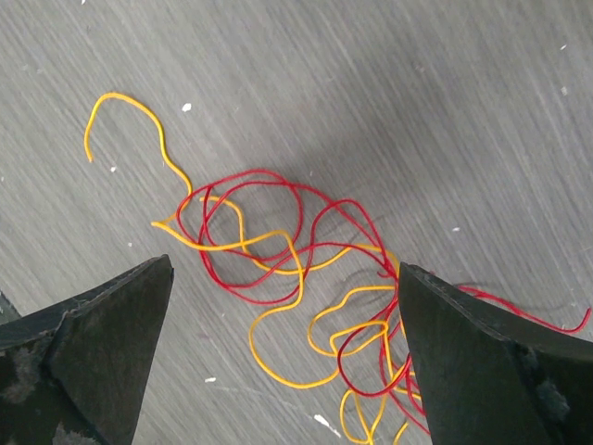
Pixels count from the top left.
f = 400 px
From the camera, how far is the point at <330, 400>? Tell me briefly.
I'd say 28.0 cm.
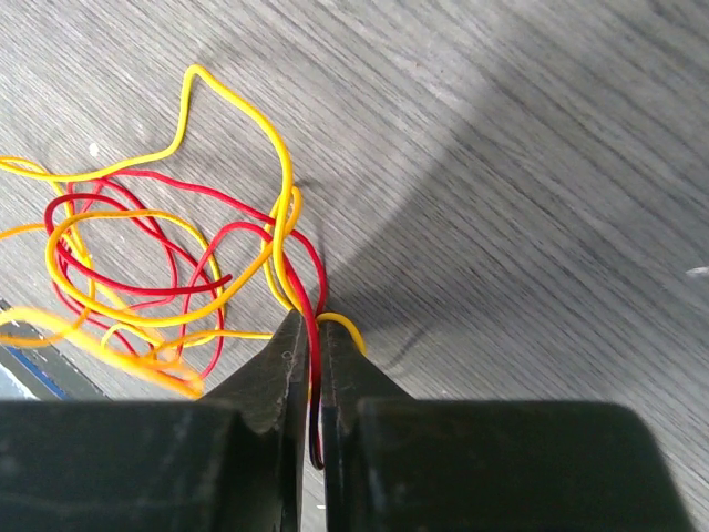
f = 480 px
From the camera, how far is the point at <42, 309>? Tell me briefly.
I'd say 26.7 cm.
